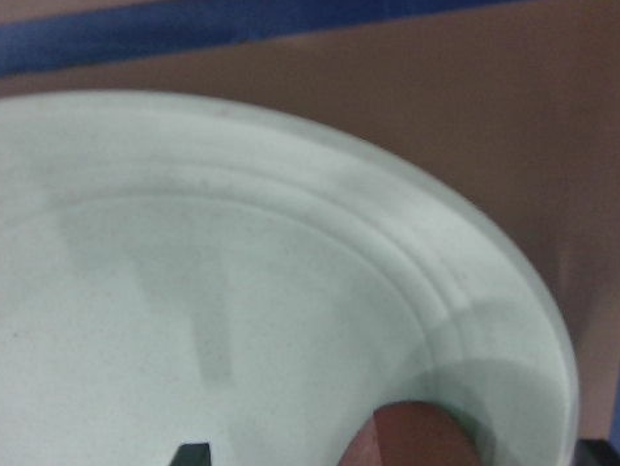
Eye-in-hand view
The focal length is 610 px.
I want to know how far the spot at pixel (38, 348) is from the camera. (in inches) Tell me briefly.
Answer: I'd say 5.9 in.
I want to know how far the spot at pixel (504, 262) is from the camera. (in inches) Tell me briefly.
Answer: I'd say 4.5 in.
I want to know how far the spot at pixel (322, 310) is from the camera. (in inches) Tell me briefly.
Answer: I'd say 5.9 in.
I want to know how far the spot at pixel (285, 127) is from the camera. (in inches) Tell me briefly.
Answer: I'd say 3.9 in.
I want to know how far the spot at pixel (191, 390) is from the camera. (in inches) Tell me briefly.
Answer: I'd say 6.3 in.
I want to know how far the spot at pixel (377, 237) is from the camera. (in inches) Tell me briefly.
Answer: I'd say 5.4 in.
